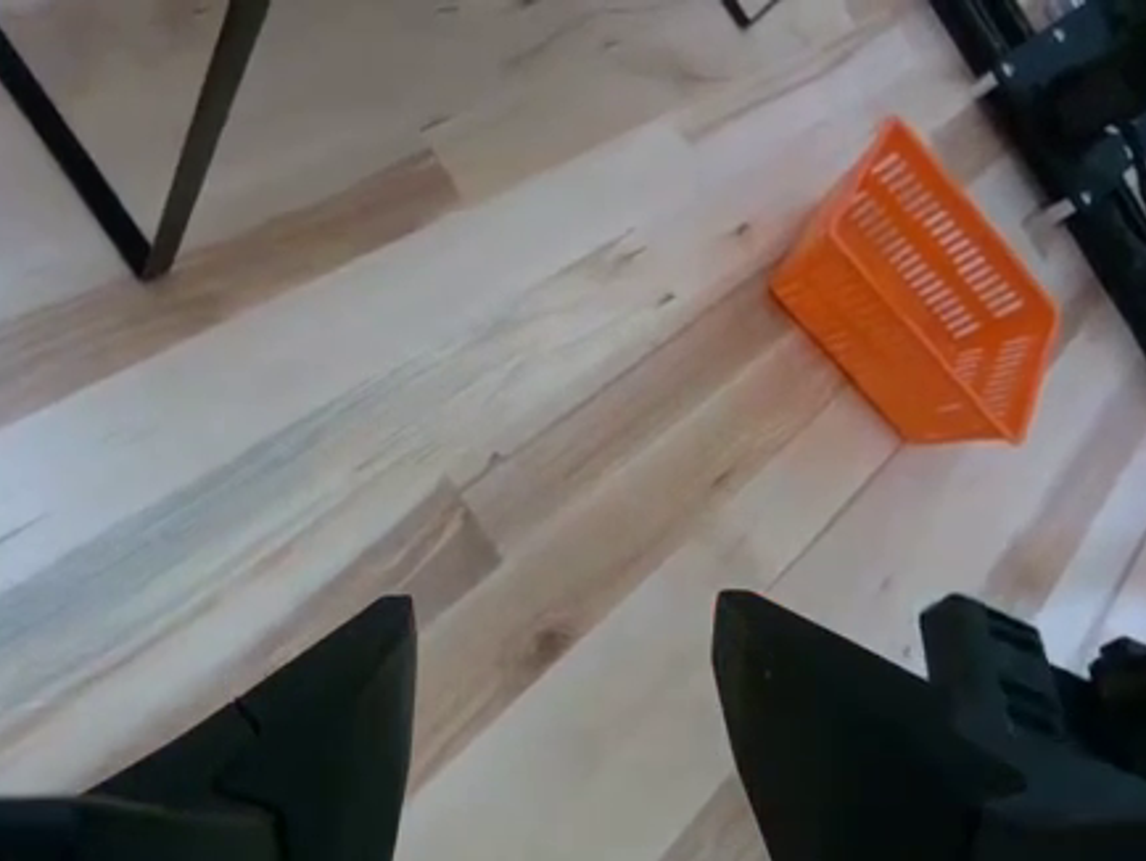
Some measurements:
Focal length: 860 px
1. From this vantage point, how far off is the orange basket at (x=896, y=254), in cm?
49.5
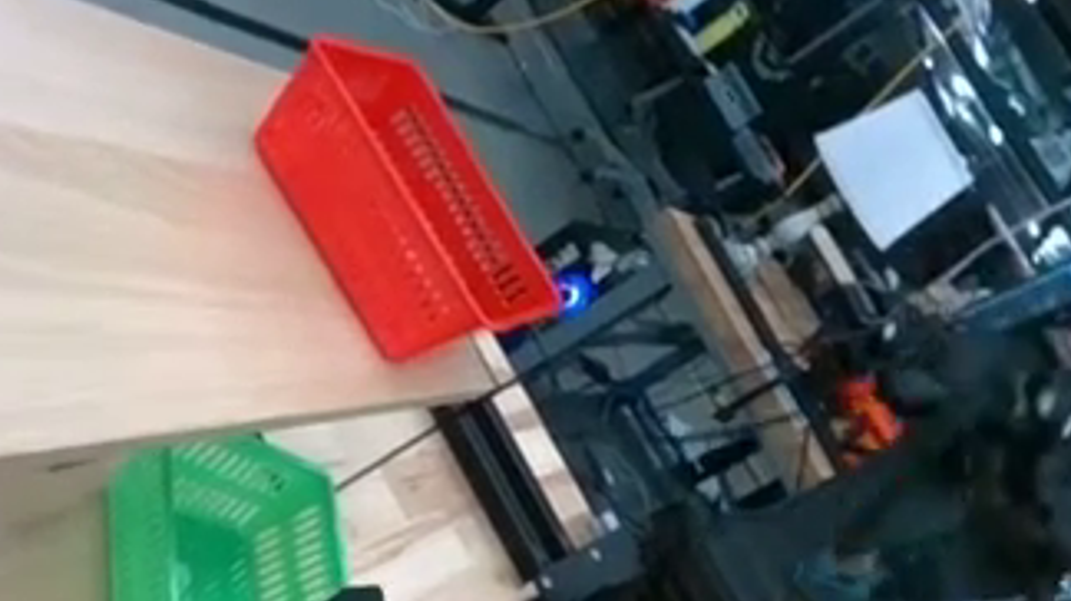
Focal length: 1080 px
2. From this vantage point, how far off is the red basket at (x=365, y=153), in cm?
46.5
